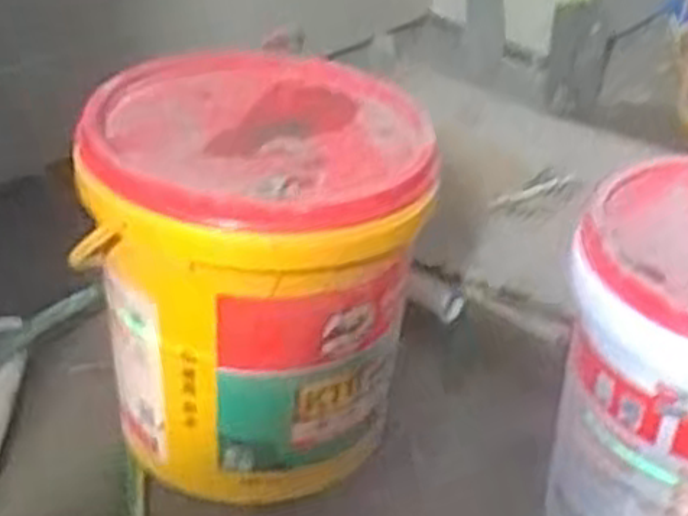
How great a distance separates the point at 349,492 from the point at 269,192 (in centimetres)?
31.4

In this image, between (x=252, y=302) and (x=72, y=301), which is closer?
(x=252, y=302)

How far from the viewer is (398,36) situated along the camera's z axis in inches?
84.94

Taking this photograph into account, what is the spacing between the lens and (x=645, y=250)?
2.642 ft

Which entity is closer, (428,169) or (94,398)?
(428,169)

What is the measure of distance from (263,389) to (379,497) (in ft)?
0.555

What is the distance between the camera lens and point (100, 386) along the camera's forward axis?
3.687 ft

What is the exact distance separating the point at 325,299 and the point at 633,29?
5.055 ft

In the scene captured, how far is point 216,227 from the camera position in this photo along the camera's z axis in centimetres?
83.1

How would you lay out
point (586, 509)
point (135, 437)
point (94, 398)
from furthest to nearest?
1. point (94, 398)
2. point (135, 437)
3. point (586, 509)

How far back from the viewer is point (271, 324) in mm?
894

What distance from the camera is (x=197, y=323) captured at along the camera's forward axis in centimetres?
90.6

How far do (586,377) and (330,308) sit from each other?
22.8 centimetres

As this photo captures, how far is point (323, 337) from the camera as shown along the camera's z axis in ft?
3.012

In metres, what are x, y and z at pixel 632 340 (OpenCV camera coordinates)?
(0.224, 0.063, 0.786)

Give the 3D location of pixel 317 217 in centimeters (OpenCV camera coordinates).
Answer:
(-2.1, -3.3, 85.8)

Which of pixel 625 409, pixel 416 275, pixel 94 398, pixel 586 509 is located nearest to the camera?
pixel 625 409

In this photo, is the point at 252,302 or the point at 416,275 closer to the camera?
the point at 252,302

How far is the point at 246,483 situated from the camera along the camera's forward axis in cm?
101.1

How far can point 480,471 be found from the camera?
3.517ft

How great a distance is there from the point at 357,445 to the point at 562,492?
0.708 ft

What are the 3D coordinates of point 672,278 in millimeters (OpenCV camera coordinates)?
(261, 15, 804)

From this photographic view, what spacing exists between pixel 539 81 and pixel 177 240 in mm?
1166
